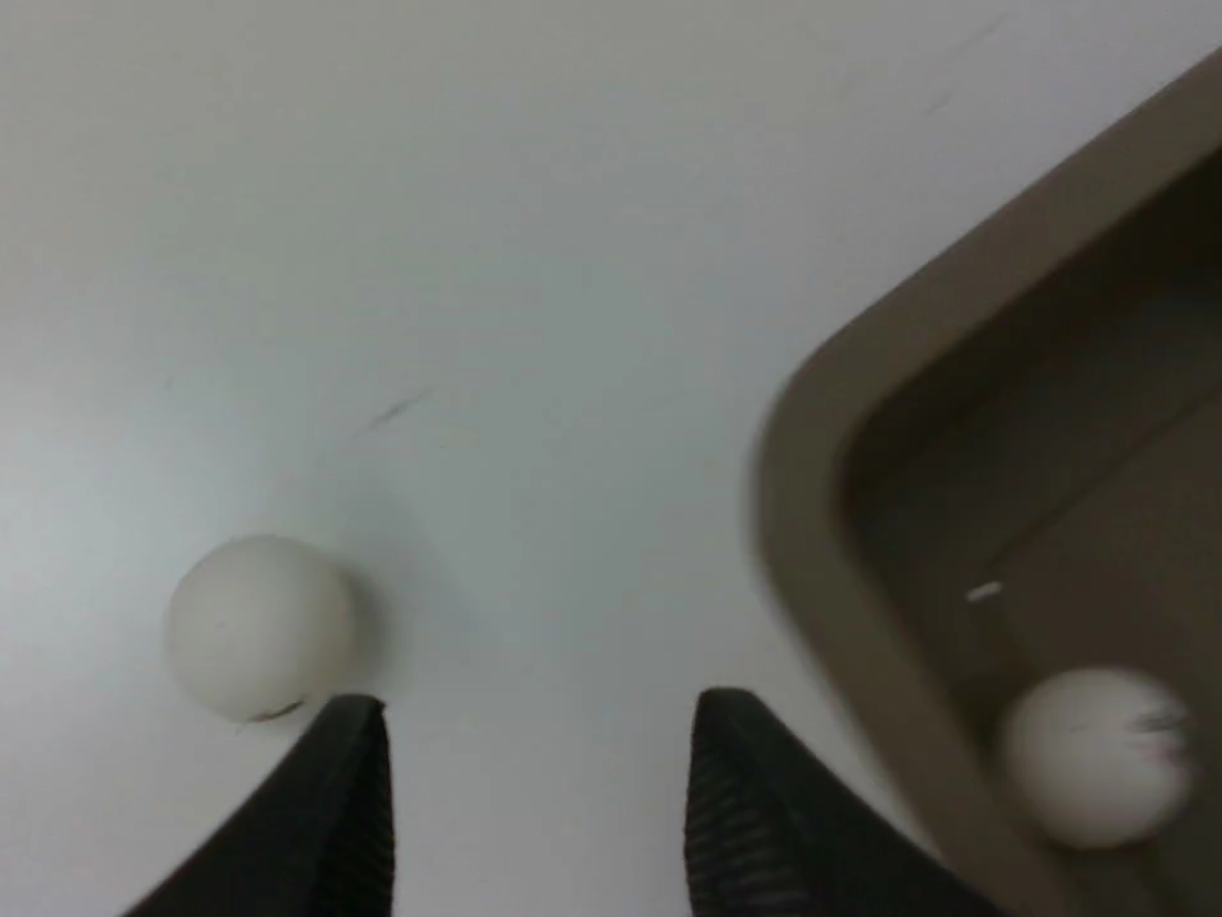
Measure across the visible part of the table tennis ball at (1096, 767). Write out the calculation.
Real size: about 3.7 cm
Opposite edges: (1084, 670), (1106, 846)
Size in pixels = sqrt((1106 - 1084)^2 + (846 - 670)^2) = 177 px
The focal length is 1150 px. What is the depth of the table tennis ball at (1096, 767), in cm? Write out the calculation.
Distance = focal length * real size / size in pixels = 1150 * 3.7 / 177 = 24.0 cm
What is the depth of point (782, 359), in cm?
29.1
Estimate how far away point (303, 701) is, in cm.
26.3
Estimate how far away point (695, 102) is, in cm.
29.3
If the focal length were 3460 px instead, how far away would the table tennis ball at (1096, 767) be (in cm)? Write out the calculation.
Distance = focal length * real size / size in pixels = 3460 * 3.7 / 177 = 72.3 cm
